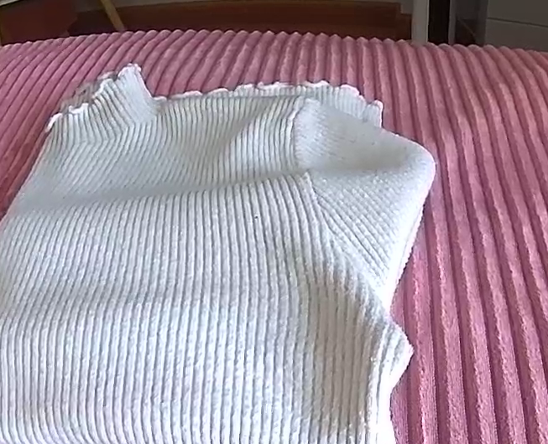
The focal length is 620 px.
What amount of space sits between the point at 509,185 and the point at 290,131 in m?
0.133

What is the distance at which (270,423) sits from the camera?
0.222 m

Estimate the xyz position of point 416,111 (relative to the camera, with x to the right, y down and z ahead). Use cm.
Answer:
(9.8, -8.0, 42.6)

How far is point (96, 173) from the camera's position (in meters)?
0.374

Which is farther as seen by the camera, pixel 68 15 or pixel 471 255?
pixel 68 15

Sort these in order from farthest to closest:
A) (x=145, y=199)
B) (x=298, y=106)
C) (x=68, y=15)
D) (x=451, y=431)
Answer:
(x=68, y=15) → (x=298, y=106) → (x=145, y=199) → (x=451, y=431)

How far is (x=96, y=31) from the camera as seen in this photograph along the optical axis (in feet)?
6.753

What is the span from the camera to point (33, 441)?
0.229 m

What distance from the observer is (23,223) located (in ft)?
1.061

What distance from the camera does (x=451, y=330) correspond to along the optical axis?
10.78 inches

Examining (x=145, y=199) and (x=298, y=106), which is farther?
(x=298, y=106)

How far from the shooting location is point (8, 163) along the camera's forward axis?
1.352ft

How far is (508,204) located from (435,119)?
0.320 ft

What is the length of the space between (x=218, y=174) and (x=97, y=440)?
0.175 metres

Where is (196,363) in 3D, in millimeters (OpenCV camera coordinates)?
(-31, 56, 243)

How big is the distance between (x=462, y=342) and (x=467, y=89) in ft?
0.788

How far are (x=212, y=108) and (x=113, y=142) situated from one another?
0.068m

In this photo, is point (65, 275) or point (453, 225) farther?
point (453, 225)

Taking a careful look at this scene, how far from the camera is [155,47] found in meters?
0.536

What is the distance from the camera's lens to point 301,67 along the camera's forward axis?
1.570 feet

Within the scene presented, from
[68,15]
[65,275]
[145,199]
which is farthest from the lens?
[68,15]

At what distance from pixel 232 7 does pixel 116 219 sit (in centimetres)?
176.6

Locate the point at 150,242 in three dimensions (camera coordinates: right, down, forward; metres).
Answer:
(-0.060, 0.009, 0.300)
